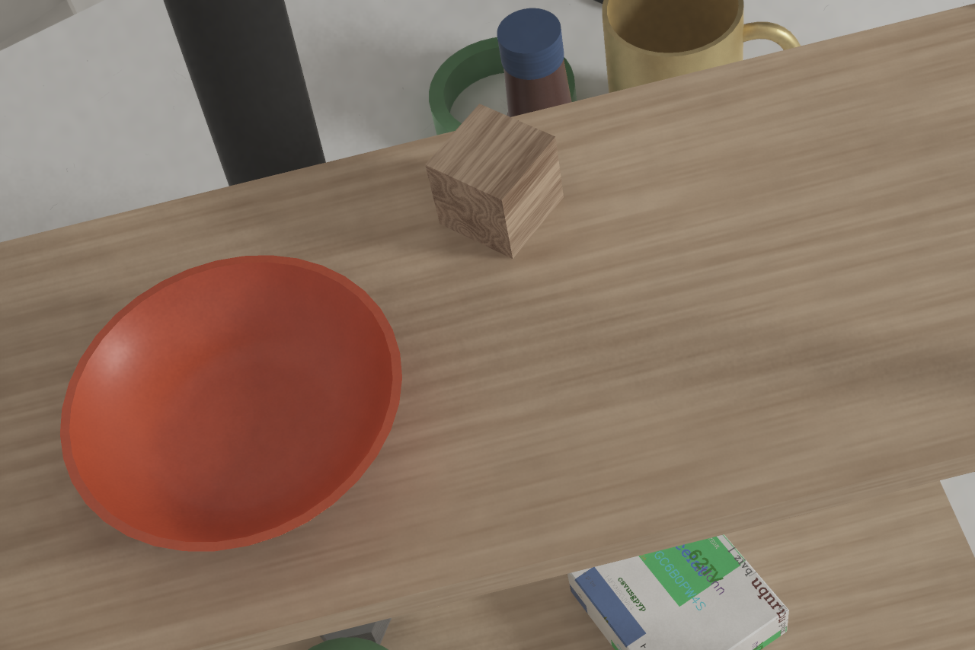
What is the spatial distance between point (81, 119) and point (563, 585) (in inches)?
19.69

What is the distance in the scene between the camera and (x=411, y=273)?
1.648 feet

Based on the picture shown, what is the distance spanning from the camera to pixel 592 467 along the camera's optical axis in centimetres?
44.9

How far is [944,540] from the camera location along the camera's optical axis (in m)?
0.737

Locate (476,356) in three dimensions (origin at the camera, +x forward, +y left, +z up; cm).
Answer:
(47.9, 0.4, -1.0)

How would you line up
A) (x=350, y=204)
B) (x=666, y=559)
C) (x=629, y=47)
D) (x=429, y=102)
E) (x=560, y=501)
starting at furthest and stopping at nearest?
(x=429, y=102) → (x=629, y=47) → (x=666, y=559) → (x=350, y=204) → (x=560, y=501)

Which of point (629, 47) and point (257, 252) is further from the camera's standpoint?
point (629, 47)

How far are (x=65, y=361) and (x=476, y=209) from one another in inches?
5.94

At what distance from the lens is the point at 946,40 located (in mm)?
532

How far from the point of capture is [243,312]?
1.602 feet

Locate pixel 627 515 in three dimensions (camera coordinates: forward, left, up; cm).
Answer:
(43.8, -4.2, -5.8)

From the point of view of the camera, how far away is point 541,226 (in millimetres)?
507

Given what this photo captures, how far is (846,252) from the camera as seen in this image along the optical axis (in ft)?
1.587

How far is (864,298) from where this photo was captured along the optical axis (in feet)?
1.549

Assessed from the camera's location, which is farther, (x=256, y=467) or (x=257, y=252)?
(x=257, y=252)

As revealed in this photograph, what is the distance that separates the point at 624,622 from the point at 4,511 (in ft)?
1.102

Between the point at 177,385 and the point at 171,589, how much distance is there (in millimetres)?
72
